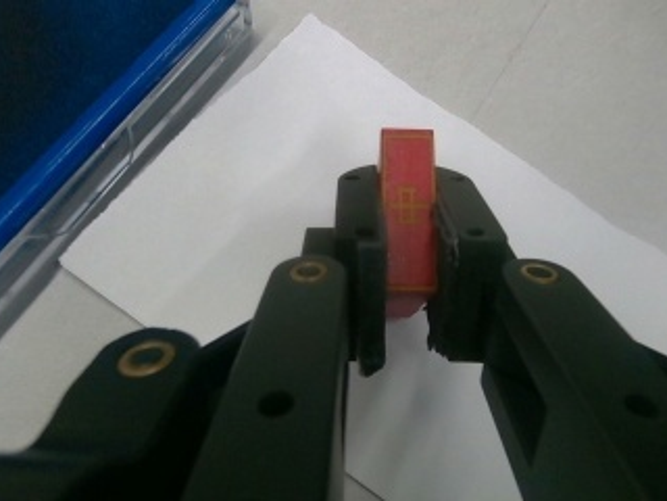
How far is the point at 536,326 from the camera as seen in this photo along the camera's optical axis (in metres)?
0.065

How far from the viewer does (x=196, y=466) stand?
0.156ft

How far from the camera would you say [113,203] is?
0.412 ft

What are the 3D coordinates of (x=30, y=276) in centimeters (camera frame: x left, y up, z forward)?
(7.5, -0.7, 11.9)

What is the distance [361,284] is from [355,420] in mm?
46

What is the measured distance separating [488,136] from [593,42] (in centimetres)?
5.8

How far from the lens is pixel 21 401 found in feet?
0.370

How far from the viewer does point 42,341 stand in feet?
0.383

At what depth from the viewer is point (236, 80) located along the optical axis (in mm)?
138

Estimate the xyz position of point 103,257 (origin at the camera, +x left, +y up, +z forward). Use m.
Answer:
(0.059, -0.002, 0.122)

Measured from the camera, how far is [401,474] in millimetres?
111

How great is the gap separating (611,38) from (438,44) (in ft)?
0.211

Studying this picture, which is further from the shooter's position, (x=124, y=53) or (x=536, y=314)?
(x=124, y=53)

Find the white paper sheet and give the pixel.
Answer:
(511, 232)

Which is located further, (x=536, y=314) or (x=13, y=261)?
(x=13, y=261)

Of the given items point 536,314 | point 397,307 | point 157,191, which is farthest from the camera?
point 157,191

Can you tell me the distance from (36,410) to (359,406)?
7.7cm

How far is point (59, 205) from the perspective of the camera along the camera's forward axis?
115 mm
